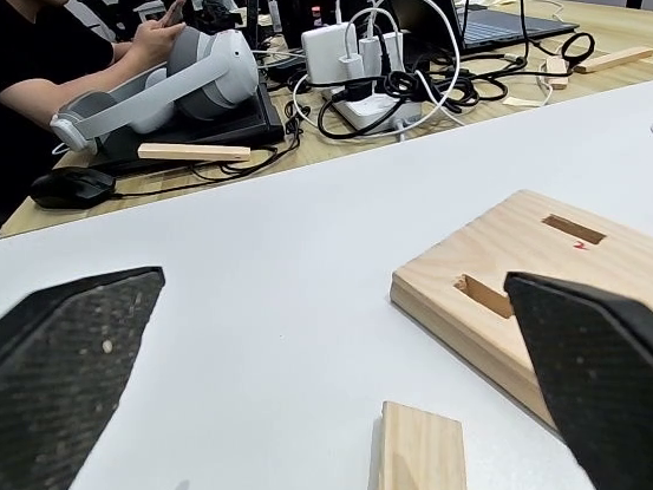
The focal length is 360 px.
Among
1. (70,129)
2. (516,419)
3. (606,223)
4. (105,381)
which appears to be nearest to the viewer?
(105,381)

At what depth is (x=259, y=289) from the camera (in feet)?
0.877

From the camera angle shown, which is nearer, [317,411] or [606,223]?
[317,411]

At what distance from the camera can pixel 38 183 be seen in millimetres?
429

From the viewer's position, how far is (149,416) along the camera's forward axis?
0.659 ft

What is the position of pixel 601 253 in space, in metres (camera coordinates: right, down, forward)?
(0.164, 0.005, 0.210)

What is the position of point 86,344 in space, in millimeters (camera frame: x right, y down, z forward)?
(-43, 18, 64)

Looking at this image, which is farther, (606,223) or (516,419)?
(606,223)

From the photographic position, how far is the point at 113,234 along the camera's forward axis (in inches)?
14.12

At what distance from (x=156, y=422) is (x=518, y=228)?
0.832ft

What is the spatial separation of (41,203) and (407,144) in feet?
1.410

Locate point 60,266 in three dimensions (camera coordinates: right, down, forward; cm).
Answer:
(-24.1, 2.0, 32.9)

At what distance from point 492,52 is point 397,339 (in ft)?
2.189

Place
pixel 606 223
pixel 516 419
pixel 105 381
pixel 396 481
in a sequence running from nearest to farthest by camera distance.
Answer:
pixel 105 381 → pixel 396 481 → pixel 516 419 → pixel 606 223

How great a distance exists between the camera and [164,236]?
34.2cm

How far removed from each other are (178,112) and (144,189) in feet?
0.445

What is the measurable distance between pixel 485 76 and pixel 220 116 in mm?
404

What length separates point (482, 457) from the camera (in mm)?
158

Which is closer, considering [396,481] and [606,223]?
[396,481]

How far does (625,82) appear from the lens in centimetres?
48.6

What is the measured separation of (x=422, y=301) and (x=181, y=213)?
26.9 centimetres

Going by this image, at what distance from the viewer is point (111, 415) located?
70 millimetres

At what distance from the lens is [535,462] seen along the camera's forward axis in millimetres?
153
